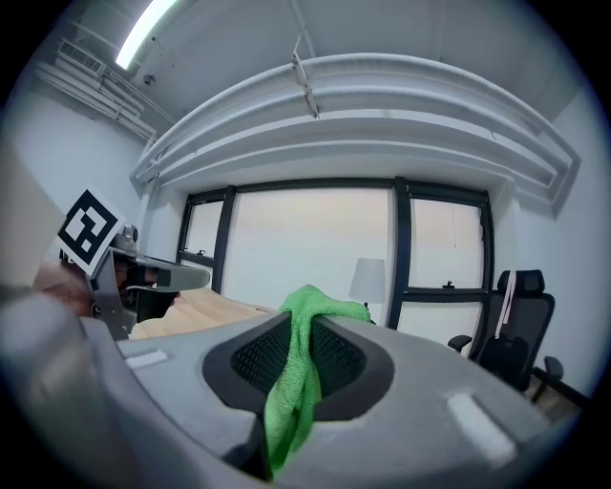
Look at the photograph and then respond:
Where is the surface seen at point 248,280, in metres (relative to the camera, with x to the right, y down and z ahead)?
(-0.534, 0.373, 1.325)

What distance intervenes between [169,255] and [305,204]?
1.937 m

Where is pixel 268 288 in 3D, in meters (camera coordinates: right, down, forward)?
(-0.317, 0.425, 1.249)

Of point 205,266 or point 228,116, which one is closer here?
point 228,116

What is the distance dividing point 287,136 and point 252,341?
3.990 ft

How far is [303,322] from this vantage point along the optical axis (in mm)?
98

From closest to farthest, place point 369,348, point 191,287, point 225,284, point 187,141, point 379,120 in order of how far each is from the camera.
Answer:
point 369,348 → point 191,287 → point 379,120 → point 187,141 → point 225,284

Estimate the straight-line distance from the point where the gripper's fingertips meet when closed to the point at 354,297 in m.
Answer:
0.497

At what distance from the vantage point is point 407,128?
27.39 inches

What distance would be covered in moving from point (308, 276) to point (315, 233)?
14.06 inches

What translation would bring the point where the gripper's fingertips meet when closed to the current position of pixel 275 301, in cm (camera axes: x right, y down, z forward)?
(-24.6, 47.5, 110.9)

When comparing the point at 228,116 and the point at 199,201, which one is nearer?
the point at 228,116

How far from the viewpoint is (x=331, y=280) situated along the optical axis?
1.101 meters

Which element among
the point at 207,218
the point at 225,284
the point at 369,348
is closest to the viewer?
the point at 369,348

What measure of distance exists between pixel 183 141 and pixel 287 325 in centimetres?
167.0

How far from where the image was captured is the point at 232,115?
2.467 feet

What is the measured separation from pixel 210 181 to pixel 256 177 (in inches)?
23.11

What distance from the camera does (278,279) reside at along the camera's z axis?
1.233 meters

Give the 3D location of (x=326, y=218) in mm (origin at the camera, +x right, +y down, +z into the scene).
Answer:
(182, -194, 1176)

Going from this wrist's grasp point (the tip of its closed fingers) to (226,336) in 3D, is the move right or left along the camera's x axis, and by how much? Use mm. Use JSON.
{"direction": "left", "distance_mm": 33}

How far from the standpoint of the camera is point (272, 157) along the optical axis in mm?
1001

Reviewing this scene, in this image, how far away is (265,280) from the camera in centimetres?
126.9

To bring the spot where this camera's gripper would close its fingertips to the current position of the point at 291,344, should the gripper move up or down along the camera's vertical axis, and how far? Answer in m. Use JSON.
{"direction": "down", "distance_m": 0.026}

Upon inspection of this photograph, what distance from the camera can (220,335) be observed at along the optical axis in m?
0.061

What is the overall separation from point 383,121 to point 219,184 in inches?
63.91

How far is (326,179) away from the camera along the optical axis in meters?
1.154

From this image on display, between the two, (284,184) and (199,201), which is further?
(199,201)
